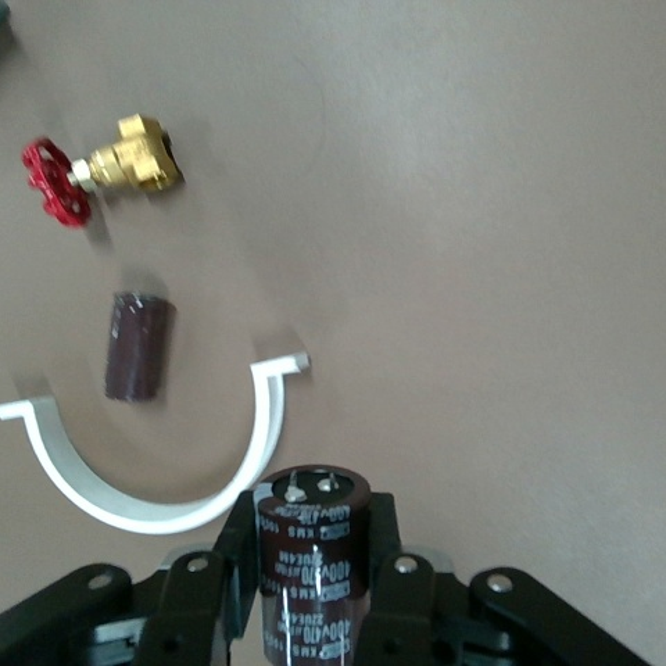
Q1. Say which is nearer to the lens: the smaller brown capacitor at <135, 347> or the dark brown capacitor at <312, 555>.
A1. dark brown capacitor

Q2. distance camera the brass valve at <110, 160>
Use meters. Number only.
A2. 0.299

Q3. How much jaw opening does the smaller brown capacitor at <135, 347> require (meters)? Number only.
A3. 0.036

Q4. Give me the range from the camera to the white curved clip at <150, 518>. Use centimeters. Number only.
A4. 32.4

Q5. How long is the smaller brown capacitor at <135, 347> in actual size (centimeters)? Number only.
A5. 6.2

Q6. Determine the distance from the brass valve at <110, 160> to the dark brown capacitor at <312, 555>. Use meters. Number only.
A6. 0.261

